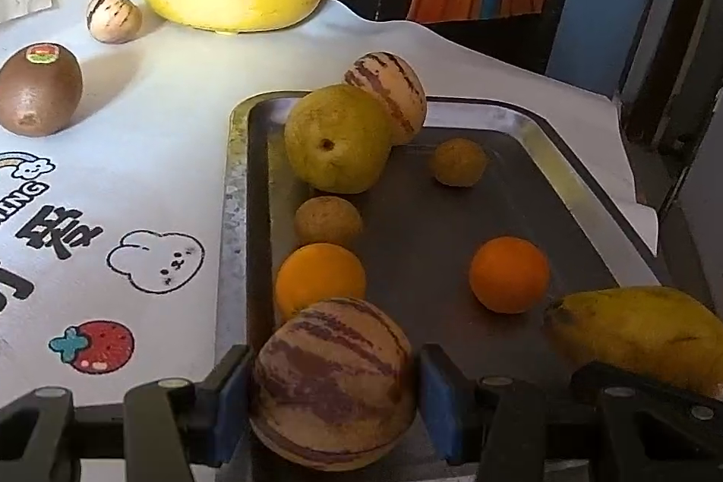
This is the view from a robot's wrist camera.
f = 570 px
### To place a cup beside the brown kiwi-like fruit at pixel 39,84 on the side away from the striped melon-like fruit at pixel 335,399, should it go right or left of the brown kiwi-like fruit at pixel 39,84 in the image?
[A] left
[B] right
[A]

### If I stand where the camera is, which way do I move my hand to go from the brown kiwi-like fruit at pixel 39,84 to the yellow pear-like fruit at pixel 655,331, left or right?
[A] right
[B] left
[A]

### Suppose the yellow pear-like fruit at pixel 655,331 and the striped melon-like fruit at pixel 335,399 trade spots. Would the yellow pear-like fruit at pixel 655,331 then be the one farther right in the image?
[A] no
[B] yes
[A]

